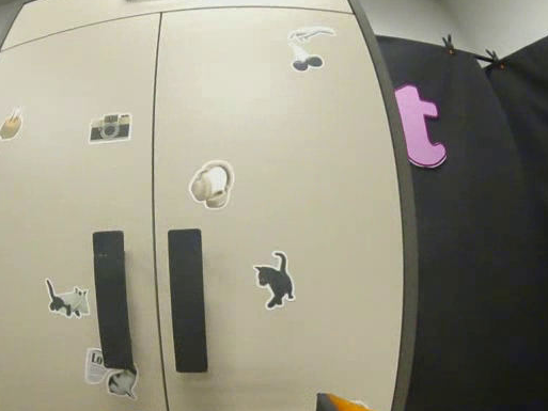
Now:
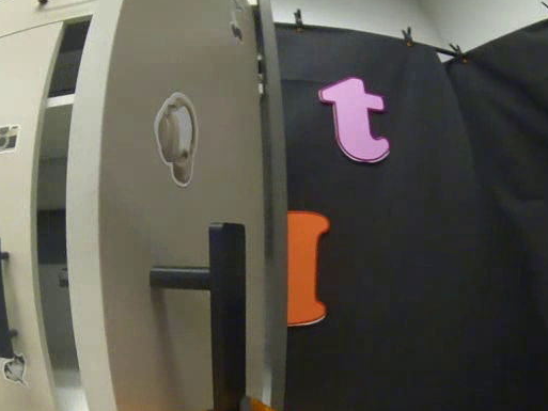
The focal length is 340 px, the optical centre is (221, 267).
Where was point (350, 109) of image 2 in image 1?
[410, 116]
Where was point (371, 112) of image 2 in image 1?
[427, 119]
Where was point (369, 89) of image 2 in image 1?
[422, 96]
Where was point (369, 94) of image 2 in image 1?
[423, 101]
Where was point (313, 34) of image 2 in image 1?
hidden
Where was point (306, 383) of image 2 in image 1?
hidden
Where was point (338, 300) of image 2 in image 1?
hidden
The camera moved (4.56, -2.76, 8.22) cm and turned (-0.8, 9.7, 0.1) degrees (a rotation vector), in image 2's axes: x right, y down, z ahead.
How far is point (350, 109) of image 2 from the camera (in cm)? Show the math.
Match in image 1: (410, 116)
Lens distortion: too large to triangulate
Estimated depth ≈ 46.6 cm
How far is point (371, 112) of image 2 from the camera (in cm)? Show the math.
Match in image 1: (427, 119)
Lens distortion: too large to triangulate
Estimated depth ≈ 47.1 cm
